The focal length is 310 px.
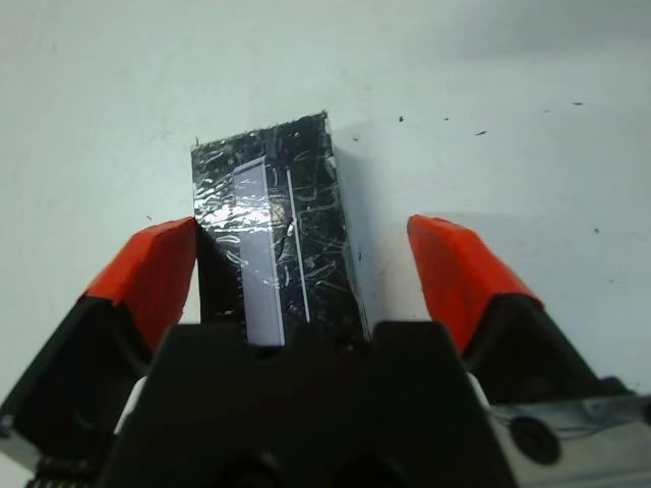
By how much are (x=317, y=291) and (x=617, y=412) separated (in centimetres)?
7.1

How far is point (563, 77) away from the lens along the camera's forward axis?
0.12 m

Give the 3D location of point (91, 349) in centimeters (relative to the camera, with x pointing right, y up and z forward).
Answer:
(-4.7, -2.1, 6.7)

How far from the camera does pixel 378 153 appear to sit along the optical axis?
12.6 cm

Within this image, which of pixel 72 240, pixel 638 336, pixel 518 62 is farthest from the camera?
pixel 72 240

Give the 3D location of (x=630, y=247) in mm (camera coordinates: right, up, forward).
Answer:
(111, 3, 102)

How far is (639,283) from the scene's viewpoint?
0.326 ft

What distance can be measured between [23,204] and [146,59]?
3.94 inches

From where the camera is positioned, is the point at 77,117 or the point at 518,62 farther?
the point at 77,117

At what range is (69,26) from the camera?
0.570 ft

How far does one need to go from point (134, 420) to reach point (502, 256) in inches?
4.68

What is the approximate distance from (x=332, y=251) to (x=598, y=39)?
0.14m

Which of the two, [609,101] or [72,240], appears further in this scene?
[72,240]

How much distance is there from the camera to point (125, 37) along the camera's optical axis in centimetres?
16.3

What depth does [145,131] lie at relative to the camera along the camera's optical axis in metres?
0.15

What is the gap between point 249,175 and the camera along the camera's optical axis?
11.2 cm

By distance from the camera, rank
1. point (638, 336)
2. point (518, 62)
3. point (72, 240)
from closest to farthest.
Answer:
point (638, 336), point (518, 62), point (72, 240)

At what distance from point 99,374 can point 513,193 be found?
140 millimetres

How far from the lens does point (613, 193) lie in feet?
0.35

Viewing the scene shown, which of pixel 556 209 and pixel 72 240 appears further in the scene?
pixel 72 240

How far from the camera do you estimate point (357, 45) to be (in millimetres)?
135

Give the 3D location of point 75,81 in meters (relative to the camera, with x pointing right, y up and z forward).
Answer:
(-0.126, 0.095, 0.165)

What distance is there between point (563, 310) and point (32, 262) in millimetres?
231
